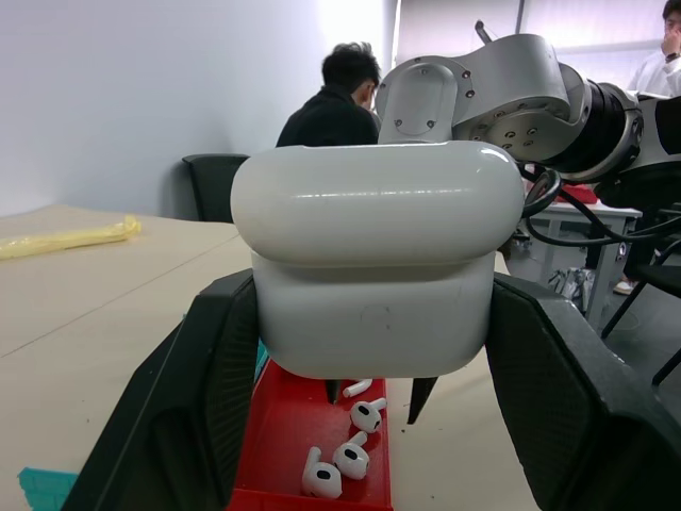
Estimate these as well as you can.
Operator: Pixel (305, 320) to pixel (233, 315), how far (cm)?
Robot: 1.6 cm
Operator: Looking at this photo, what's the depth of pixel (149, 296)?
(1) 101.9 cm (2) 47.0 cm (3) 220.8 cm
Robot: 2
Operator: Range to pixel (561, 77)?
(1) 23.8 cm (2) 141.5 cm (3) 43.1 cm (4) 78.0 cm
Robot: 1
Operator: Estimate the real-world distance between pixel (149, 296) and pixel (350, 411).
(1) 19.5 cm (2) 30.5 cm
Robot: 2
